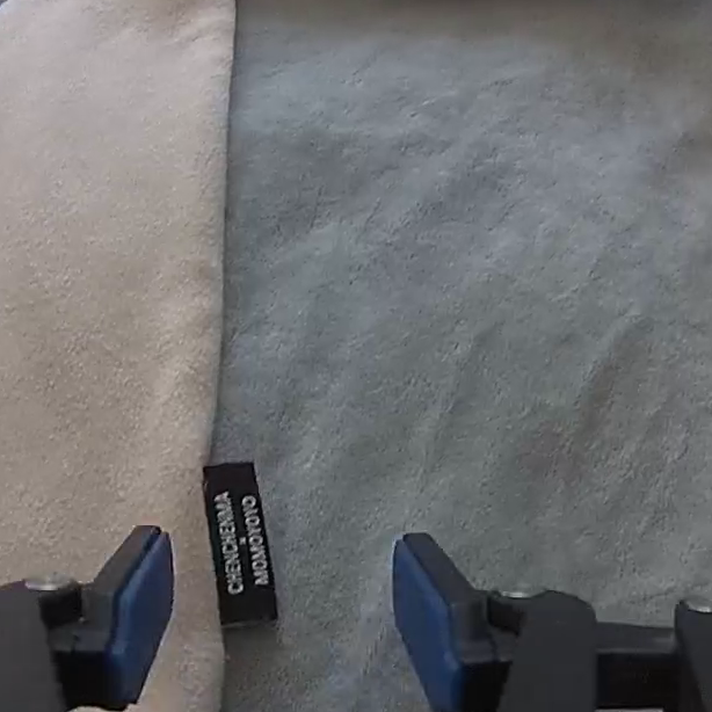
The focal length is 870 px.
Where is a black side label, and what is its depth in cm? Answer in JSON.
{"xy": [239, 544], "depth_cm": 18.2}
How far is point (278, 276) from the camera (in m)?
0.224
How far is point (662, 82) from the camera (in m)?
0.242
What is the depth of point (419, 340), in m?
0.206
